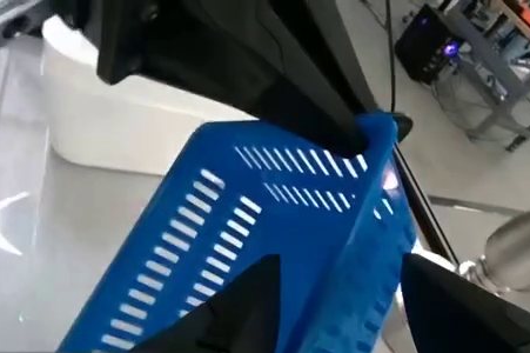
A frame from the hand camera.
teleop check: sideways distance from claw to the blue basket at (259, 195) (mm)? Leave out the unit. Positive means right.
-36

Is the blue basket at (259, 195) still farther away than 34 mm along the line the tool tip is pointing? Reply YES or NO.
YES

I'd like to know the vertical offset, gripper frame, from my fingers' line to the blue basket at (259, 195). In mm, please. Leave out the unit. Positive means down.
-1

